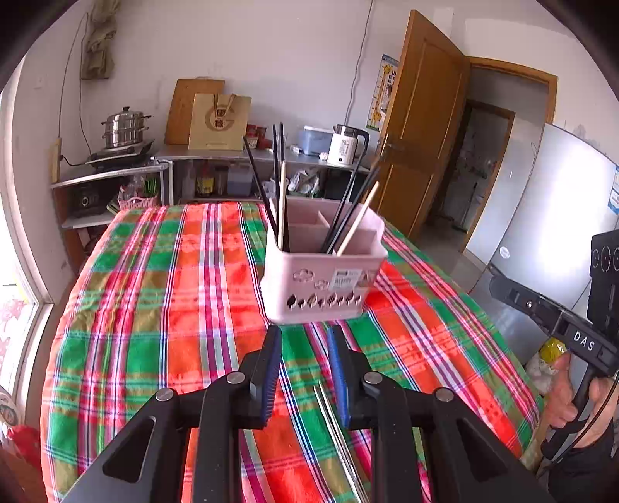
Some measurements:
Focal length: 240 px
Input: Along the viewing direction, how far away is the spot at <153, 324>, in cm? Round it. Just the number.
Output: 26
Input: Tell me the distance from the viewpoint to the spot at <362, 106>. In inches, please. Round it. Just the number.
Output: 57
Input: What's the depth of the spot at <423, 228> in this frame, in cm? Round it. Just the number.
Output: 292
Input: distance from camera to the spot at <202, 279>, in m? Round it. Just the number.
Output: 0.34
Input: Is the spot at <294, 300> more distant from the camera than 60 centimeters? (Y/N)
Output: N
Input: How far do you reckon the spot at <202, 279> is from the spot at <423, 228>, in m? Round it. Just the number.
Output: 3.17
